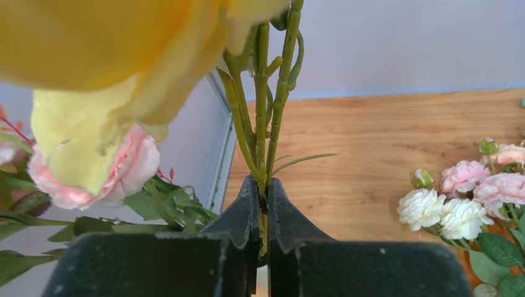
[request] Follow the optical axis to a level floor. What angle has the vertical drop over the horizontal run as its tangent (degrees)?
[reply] 56
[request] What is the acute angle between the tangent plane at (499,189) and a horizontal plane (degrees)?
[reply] 42
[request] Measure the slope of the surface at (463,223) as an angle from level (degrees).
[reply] 23
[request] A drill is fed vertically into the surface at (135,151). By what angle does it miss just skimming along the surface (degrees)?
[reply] 17
